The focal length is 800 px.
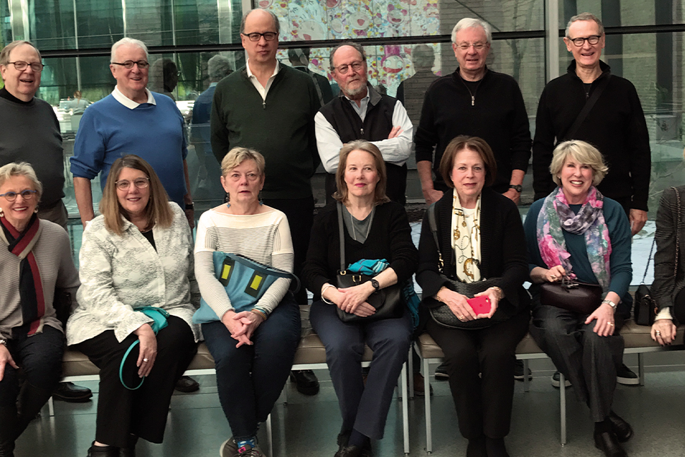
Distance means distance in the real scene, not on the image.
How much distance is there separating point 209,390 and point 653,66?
3.67 m

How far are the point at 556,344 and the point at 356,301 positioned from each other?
90cm

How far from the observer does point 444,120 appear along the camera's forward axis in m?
4.21

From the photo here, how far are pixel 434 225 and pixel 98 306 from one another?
1574 mm

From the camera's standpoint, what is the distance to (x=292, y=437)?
3.91m

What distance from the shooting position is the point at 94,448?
3489mm

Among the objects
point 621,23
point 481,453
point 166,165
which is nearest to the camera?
point 481,453

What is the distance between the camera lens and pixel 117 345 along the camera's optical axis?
3539 mm

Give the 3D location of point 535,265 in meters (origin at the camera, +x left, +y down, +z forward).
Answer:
(-0.94, 0.18, 3.87)

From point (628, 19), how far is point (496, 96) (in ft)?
5.98

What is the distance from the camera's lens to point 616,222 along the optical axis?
3.73m

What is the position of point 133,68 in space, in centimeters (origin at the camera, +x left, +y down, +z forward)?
(107, -82, 415)

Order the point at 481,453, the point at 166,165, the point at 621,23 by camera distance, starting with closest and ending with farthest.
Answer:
the point at 481,453, the point at 166,165, the point at 621,23

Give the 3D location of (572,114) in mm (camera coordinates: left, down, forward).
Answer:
(-1187, -591, 4108)

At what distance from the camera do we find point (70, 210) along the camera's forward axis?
5602 millimetres

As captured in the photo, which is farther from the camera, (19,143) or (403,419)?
(19,143)

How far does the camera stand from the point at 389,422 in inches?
159

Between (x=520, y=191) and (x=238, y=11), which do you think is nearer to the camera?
(x=520, y=191)

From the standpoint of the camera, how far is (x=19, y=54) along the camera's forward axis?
421 cm

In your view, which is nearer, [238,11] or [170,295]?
[170,295]

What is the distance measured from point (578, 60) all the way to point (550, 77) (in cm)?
133

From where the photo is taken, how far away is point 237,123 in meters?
4.31

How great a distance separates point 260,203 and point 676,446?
2.24 metres
